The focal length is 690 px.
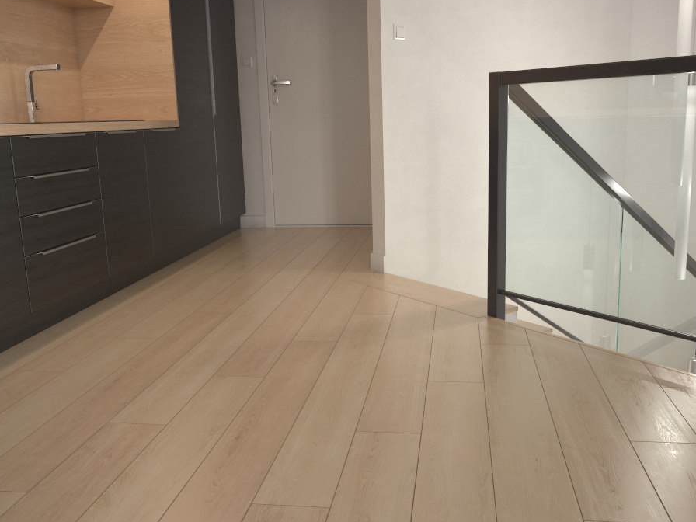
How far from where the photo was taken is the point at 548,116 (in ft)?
8.33

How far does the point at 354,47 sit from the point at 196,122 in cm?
140

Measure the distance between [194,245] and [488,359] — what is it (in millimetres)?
2660

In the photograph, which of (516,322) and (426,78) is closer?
(516,322)

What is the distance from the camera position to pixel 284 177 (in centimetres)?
537

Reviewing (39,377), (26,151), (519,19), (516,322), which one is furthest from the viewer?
(519,19)

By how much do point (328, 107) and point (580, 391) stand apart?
11.7ft

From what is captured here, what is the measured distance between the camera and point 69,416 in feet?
6.75

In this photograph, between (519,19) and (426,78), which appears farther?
(519,19)

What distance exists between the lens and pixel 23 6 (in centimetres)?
364

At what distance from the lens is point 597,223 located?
2.44m

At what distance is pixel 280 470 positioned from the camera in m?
1.70

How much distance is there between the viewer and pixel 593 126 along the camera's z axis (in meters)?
2.39

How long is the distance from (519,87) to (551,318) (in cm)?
109

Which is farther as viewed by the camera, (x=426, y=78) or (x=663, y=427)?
(x=426, y=78)

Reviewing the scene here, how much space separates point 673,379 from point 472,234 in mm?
2044

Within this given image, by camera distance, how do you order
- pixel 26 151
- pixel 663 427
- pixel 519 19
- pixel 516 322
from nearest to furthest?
pixel 663 427 < pixel 26 151 < pixel 516 322 < pixel 519 19

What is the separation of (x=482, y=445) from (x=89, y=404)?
47.0 inches

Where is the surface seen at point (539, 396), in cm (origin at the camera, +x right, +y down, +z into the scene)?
(58, 41, 207)

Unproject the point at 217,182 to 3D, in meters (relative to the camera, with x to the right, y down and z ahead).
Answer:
(-0.91, -0.55, 4.82)

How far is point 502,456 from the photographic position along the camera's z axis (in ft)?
5.65

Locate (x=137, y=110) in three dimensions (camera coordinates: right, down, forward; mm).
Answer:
(-1269, -906, 4171)

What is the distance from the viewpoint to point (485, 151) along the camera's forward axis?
4075mm
